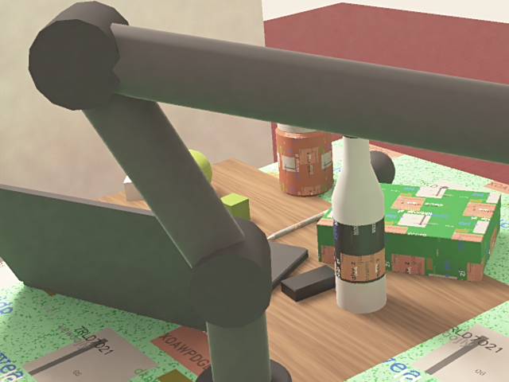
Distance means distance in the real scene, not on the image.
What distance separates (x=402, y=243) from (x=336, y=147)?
494 millimetres

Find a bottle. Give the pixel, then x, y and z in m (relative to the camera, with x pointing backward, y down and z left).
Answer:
(359, 231), at (-0.961, 0.047, -0.119)

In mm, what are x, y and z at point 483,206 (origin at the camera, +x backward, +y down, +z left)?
(-1118, 20, -302)

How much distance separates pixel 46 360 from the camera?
962 mm

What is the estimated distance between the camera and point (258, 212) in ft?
4.254

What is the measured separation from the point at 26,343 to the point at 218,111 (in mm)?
475

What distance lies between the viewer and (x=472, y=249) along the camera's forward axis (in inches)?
40.69

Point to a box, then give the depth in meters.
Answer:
(431, 231), 1.062 meters

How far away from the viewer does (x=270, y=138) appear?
5.866ft

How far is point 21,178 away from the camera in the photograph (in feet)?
4.770

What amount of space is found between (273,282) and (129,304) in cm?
18.2

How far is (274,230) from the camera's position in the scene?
1234 millimetres

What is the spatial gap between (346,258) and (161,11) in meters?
0.747

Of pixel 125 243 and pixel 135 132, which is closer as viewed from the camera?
pixel 135 132

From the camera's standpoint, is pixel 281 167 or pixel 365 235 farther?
pixel 281 167

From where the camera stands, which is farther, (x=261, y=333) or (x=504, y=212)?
(x=504, y=212)

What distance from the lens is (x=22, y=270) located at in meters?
1.099

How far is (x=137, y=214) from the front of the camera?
854 mm

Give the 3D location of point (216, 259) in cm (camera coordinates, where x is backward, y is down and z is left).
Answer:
(-74.0, 6.0, 3.3)
